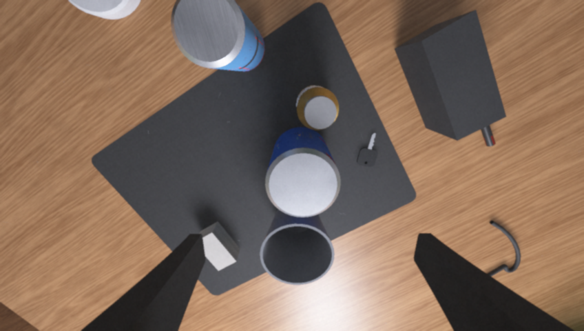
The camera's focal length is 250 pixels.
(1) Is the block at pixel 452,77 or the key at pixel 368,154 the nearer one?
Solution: block
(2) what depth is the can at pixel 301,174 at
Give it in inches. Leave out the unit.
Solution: 9.3
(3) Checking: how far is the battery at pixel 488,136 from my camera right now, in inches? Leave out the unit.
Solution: 12.8
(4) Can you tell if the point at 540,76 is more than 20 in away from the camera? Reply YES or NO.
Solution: NO
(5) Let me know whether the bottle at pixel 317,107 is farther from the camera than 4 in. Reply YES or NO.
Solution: YES
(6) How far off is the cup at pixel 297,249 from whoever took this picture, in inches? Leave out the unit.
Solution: 13.9
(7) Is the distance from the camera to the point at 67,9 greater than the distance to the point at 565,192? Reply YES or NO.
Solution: NO
